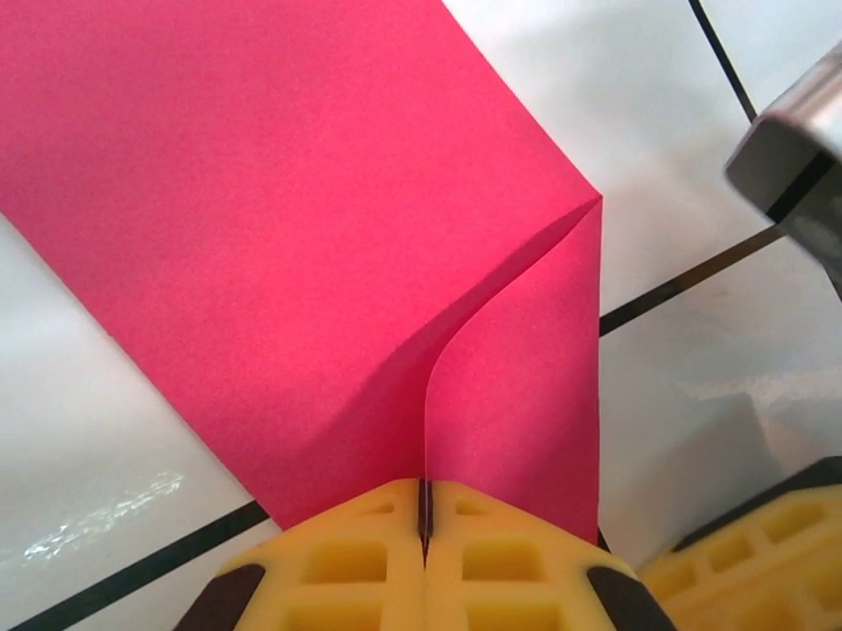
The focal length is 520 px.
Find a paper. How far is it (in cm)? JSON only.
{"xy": [299, 197], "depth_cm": 10.1}
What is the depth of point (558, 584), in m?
0.06
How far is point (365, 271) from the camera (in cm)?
10.2
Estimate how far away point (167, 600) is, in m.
0.08
